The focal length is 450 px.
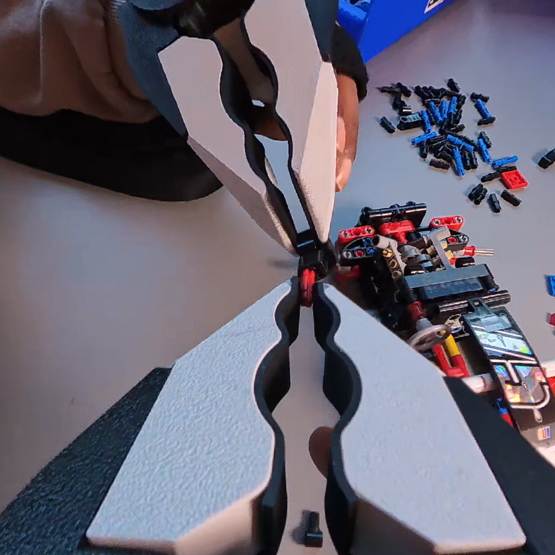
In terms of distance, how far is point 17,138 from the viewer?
329 mm

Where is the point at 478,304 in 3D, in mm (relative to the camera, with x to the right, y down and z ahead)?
(99, 15, 213)

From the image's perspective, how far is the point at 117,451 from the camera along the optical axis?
7.7 centimetres

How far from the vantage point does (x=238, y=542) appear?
6.5 centimetres

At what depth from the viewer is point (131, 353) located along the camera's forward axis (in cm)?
25.9

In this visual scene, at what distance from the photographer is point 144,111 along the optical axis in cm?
33.0

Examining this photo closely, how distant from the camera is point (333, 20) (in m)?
0.180

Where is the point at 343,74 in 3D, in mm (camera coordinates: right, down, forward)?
(30, -84, 203)

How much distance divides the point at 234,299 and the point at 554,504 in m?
0.232

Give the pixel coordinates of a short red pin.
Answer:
(305, 284)

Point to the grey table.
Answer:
[98, 314]

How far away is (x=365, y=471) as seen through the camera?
70mm

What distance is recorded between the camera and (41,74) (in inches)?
12.13
